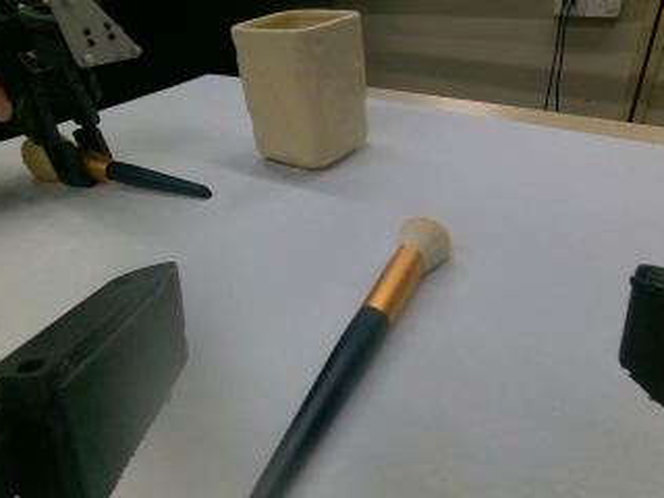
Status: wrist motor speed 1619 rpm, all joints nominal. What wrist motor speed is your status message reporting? 1619 rpm
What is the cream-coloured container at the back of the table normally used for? It looks like a cup or pot, normally used for holding drinks or small items.
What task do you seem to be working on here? Picking up brushes, perhaps for the cup
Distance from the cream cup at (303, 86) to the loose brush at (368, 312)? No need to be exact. 19 centimetres
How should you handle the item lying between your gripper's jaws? Grip it gently by its dark handle and avoid crushing the soft bristles.
